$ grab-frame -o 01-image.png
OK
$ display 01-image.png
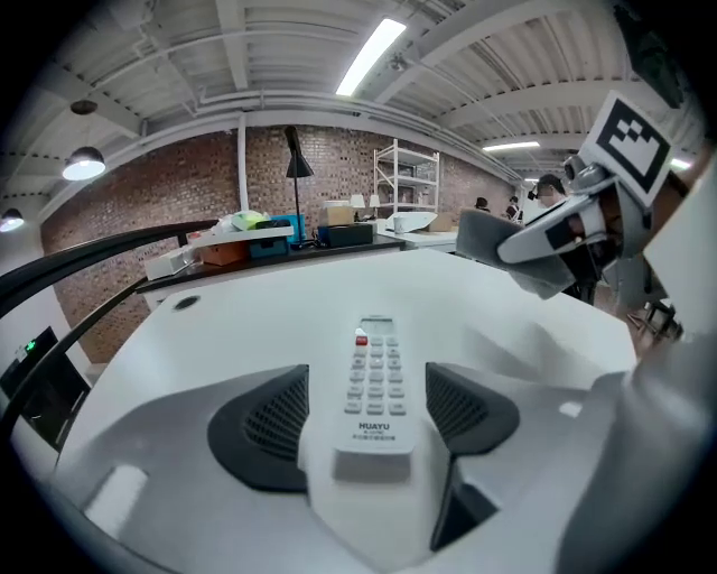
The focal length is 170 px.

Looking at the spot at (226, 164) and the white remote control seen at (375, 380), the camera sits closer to the white remote control seen at (375, 380).
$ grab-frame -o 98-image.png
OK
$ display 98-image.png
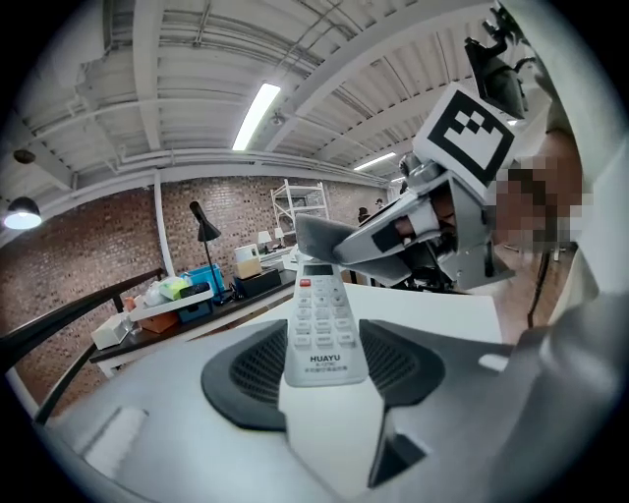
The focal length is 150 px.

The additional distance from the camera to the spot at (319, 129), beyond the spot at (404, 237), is 2.24 m.
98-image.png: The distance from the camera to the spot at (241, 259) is 1.12 m.
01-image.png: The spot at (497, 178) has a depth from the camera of 3.72 m.
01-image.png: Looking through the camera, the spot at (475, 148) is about 2.60 m away.
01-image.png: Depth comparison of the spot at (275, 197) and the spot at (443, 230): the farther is the spot at (275, 197).
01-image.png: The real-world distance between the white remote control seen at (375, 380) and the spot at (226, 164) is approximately 2.92 m.
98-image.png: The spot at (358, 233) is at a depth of 0.13 m.
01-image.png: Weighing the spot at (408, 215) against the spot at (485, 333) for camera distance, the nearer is the spot at (485, 333).
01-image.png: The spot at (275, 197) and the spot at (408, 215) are 1.99 m apart.
